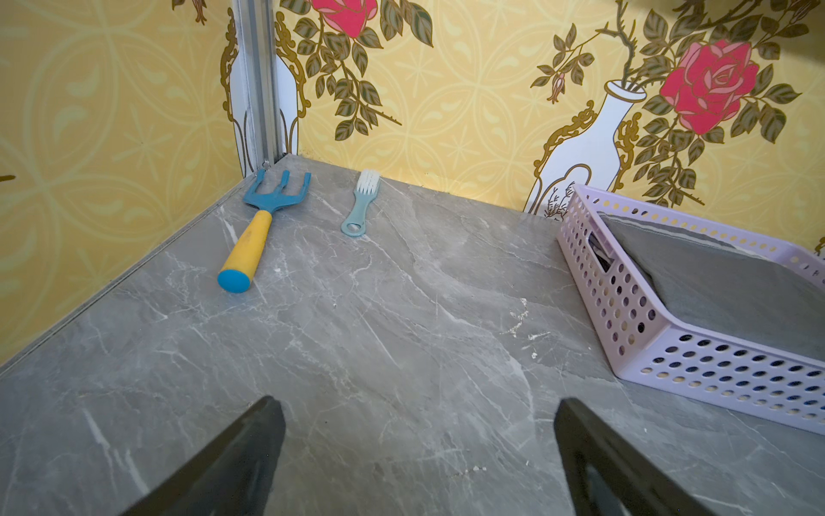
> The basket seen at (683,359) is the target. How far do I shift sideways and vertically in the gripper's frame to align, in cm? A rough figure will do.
Right: 22 centimeters, down: 10 centimeters
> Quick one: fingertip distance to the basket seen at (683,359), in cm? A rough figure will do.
~27 centimeters
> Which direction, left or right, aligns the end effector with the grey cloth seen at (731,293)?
Right
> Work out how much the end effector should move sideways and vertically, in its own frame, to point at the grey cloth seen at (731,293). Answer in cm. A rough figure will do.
Right: 34 centimeters, down: 9 centimeters
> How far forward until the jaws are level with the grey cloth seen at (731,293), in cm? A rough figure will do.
~19 centimeters
